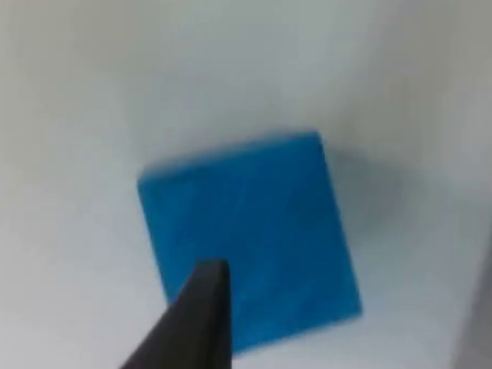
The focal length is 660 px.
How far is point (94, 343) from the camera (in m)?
0.21
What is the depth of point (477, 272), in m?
0.11
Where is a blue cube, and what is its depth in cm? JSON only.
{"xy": [249, 243], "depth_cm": 17.2}
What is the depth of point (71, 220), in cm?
21.0
